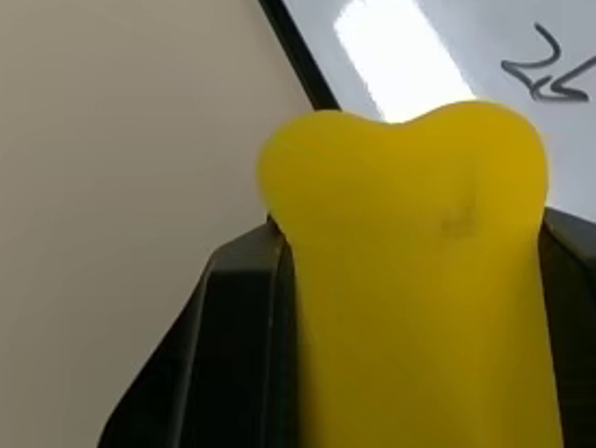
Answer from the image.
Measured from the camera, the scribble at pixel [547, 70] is 19.5 cm away.
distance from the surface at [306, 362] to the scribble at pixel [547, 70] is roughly 13.2 cm
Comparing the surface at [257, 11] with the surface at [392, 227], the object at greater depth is the surface at [257, 11].
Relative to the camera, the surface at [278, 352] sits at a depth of 7.4 cm.
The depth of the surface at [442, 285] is 8.8 cm.
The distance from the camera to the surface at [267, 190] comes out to 9.4 cm.
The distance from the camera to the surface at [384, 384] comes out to 8.5 cm.
